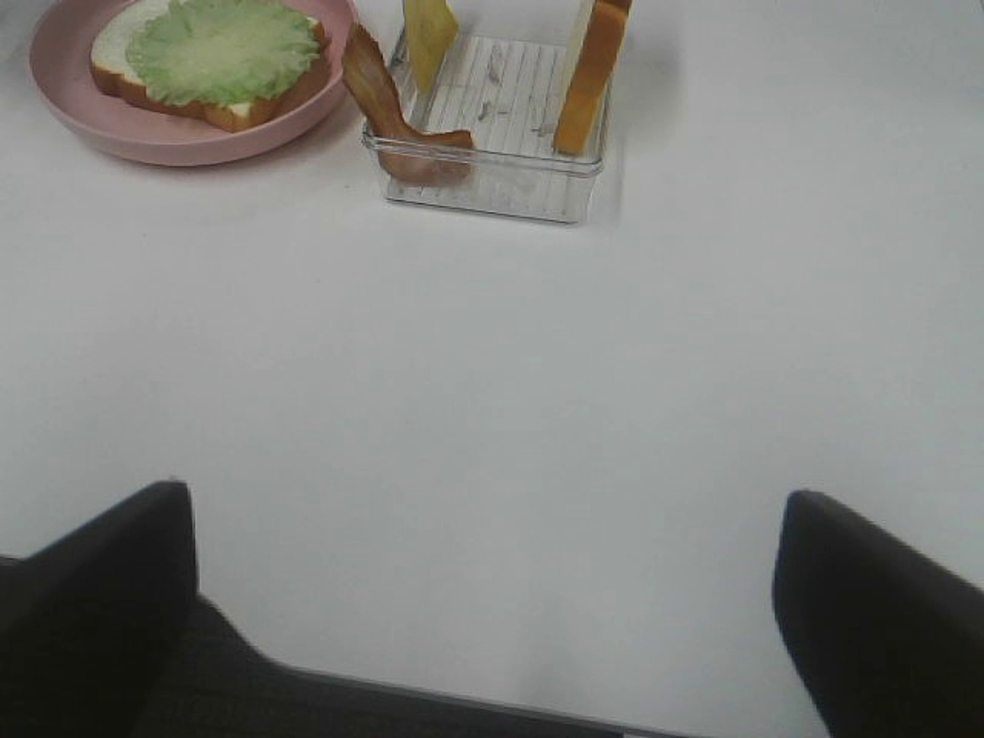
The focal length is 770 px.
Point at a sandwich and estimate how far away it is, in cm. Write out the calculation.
Position in the image: (234, 65)
Edge pixels: (89, 66), (328, 66)
Apparent span = 328 - 89 = 239 px
True span ≈ 14.5 cm
Depth = focal length · true span / apparent span = 770 · 14.5 / 239 = 46.7 cm
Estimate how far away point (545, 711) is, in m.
0.301
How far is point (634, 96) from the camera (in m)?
0.515
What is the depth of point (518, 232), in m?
0.442
